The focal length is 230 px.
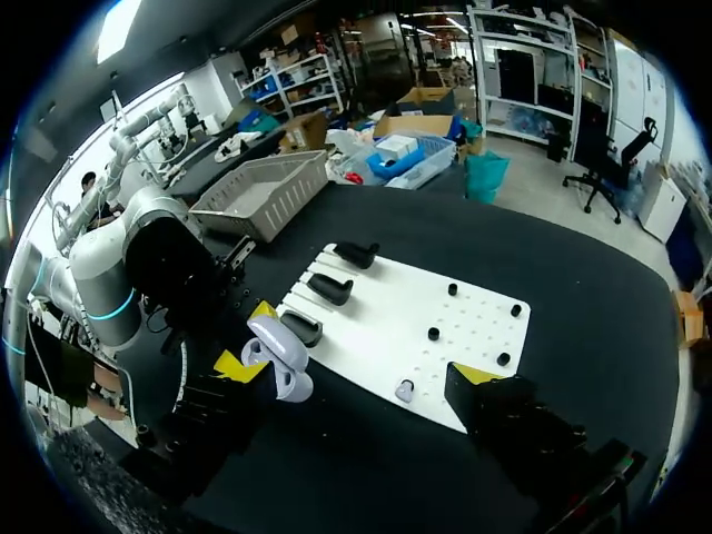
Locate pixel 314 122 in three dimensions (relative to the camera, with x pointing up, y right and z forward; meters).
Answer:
(1.888, -0.563, 2.337)

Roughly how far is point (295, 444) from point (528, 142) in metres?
3.383

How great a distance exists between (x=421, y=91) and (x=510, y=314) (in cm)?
133.9

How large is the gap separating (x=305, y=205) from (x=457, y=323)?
1.275ft

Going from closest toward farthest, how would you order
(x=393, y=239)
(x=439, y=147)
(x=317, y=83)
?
(x=393, y=239)
(x=439, y=147)
(x=317, y=83)

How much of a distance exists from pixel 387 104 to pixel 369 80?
0.531 metres

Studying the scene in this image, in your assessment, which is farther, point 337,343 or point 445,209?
point 445,209

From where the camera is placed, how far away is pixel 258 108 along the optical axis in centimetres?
264.7

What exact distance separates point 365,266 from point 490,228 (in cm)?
20.4

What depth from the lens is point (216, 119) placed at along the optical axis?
3.053 m

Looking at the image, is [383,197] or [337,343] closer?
[337,343]

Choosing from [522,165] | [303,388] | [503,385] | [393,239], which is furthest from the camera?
[522,165]

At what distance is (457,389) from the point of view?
88 mm

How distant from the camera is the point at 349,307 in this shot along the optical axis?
28.2 centimetres

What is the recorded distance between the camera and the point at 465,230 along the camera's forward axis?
32.6 centimetres

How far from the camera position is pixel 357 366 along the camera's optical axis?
9.28 inches

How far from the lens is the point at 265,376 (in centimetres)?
9.2

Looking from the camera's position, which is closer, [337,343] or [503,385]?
[503,385]

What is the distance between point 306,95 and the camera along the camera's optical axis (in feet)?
9.202

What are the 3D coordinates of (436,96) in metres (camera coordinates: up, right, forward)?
(1.005, 0.415, 0.948)

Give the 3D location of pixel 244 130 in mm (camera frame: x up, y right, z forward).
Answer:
(2007, -1574, 2413)

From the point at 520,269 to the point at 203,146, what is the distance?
4211 millimetres

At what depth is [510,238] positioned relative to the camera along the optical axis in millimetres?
297
